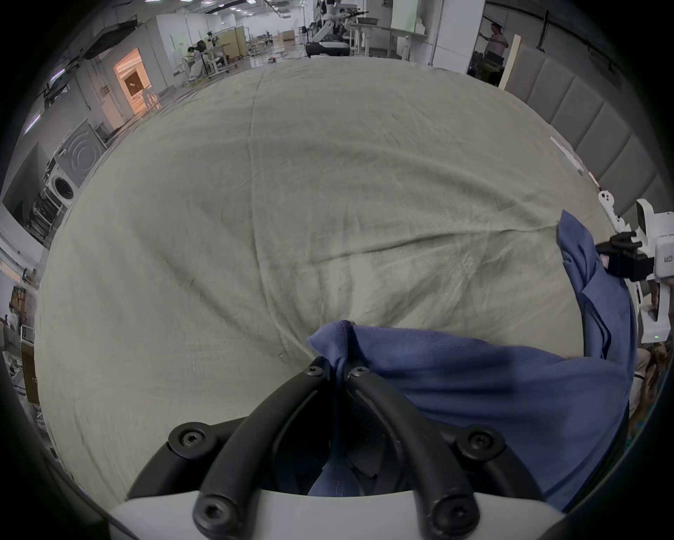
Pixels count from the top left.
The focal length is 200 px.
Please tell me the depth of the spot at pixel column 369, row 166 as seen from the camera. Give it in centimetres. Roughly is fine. 14 centimetres
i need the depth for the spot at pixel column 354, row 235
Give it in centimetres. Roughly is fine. 11 centimetres
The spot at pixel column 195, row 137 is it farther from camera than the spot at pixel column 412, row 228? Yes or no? yes
